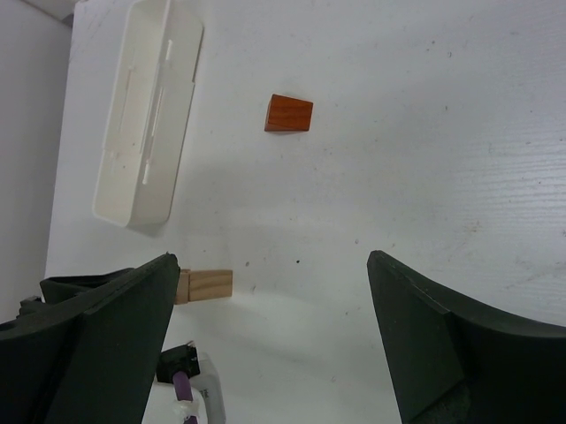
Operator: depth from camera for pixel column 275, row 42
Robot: about 38.5 centimeters
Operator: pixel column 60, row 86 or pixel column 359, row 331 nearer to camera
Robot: pixel column 359, row 331
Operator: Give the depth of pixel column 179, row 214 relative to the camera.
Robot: about 45.5 centimeters
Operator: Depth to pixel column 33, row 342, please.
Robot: about 6.4 centimeters
